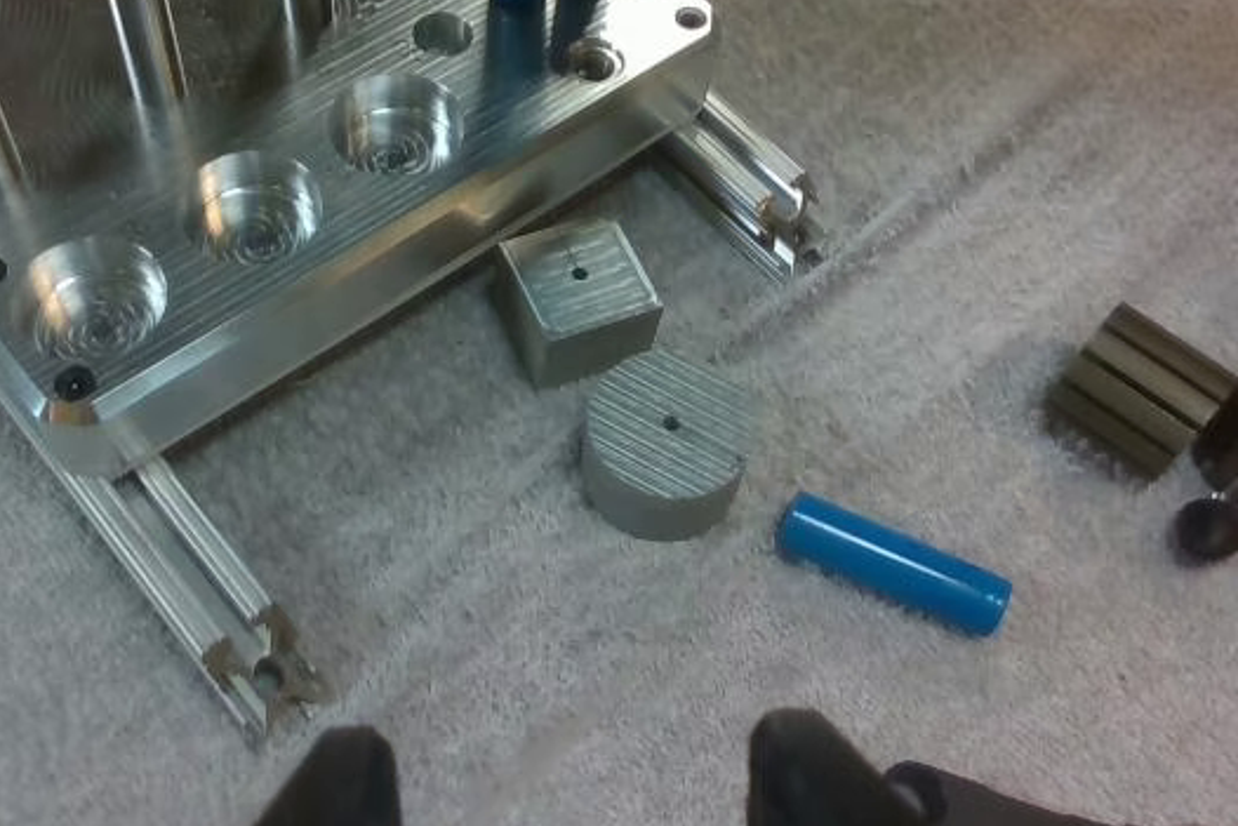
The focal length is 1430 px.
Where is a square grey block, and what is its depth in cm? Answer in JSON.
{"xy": [575, 295], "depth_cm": 41.9}
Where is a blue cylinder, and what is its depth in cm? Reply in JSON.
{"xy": [933, 582], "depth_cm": 38.7}
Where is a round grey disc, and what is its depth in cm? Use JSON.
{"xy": [669, 429], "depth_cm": 39.8}
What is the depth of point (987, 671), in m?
0.396
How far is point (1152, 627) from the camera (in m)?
0.404
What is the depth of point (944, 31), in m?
0.519
